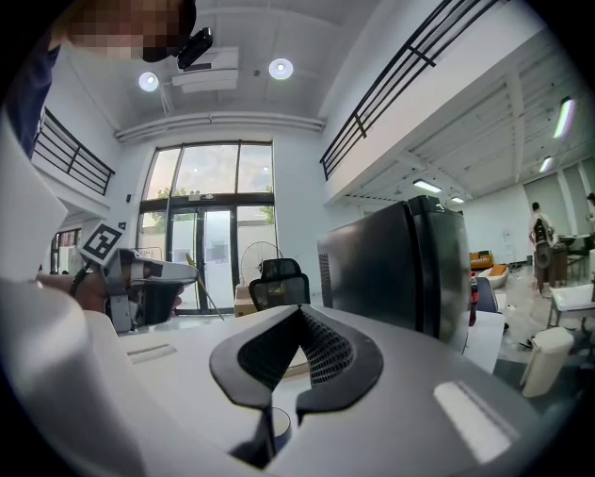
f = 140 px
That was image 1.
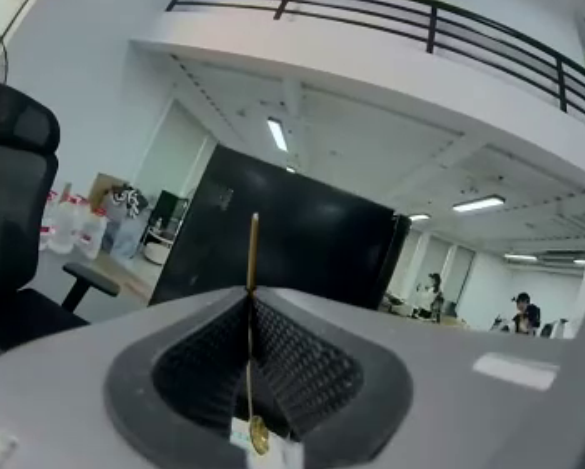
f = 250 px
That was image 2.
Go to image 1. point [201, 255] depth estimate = 2.77 m.
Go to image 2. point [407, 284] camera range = 5.76 m.
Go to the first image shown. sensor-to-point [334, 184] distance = 2.86 m.
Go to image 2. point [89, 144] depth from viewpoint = 2.14 m.
